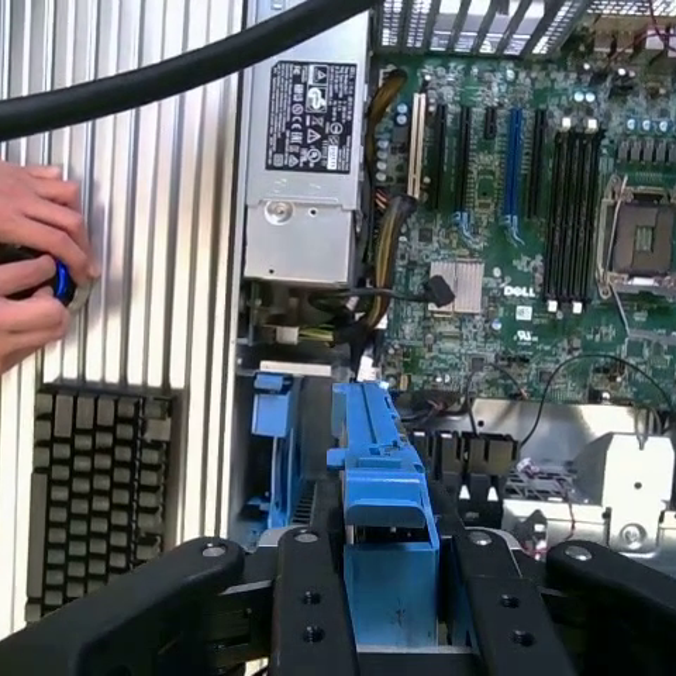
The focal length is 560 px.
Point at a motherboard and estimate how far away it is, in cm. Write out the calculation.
Position in the image: (580, 182)
Endpoints: (565, 402), (573, 50)
Apparent span = sqrt((573 - 565)**2 + (402 - 50)**2) = 352 px
Actual span ~ 29.8 cm
Depth = focal length * actual span / apparent span = 560 * 29.8 / 352 = 47.4 cm
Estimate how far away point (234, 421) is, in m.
0.346
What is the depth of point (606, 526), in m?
0.403
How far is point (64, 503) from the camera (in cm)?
49.8
